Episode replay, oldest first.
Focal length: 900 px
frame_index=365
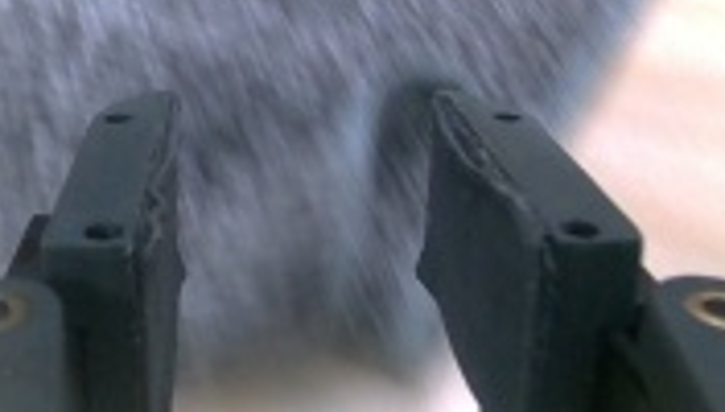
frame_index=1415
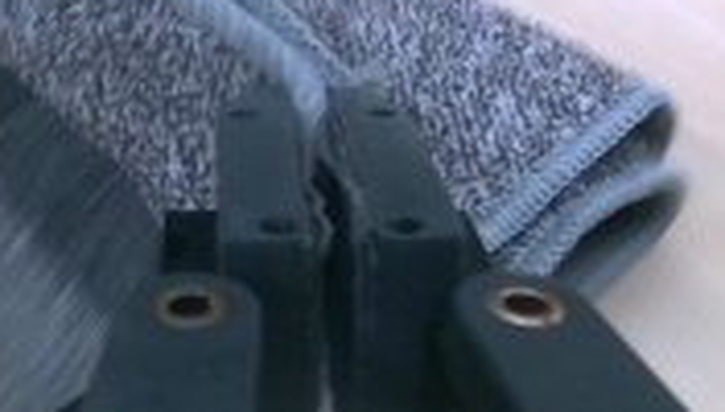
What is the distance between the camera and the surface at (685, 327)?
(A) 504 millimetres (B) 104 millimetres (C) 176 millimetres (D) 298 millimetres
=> C
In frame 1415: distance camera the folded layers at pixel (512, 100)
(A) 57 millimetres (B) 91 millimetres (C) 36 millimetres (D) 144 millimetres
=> D
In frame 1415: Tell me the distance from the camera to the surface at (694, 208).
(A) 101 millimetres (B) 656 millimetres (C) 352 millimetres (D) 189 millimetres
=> D
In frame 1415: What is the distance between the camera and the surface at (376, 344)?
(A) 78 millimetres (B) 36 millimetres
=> A
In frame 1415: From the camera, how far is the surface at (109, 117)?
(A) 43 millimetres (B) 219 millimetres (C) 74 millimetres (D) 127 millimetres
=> D
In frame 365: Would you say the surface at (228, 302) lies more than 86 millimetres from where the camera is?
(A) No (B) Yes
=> B
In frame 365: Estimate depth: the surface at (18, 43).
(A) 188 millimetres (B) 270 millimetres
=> A
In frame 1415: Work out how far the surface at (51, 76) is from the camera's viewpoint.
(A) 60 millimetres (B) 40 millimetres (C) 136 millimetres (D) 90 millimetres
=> C
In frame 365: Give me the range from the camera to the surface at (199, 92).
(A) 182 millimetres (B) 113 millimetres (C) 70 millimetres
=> A
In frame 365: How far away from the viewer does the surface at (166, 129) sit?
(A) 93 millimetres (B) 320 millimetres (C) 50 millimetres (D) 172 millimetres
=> A
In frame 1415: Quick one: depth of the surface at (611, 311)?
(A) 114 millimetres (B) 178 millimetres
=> B
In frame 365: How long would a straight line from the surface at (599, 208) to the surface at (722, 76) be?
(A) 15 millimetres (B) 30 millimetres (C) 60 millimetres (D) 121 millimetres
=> D
